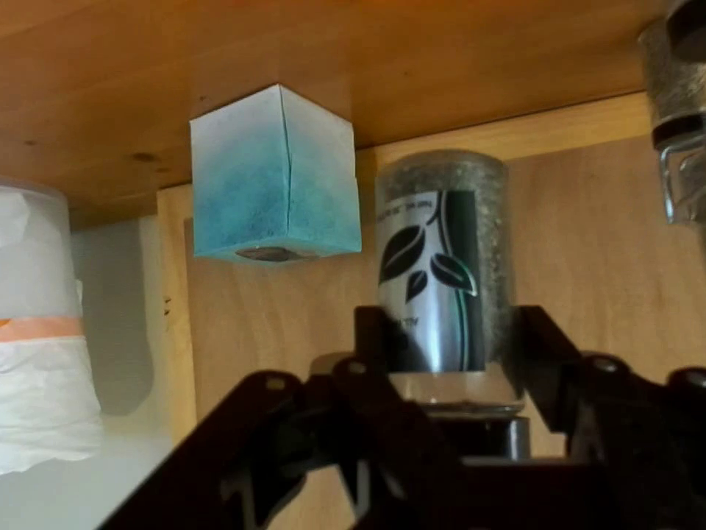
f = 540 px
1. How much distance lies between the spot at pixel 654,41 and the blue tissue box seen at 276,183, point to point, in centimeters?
29.5 centimeters.
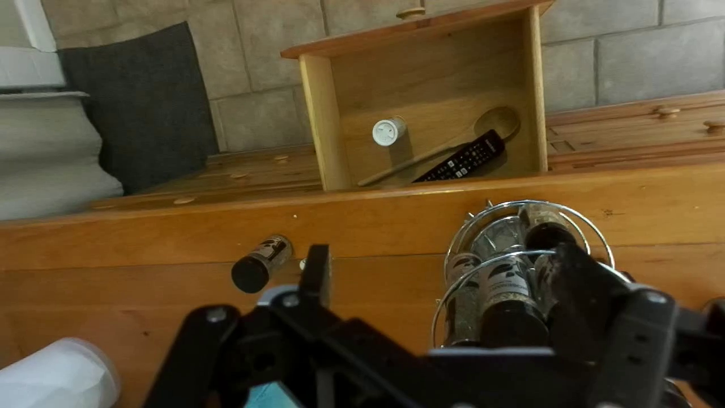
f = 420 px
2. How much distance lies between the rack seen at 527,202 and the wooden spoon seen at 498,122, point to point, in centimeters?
26.4 centimeters.
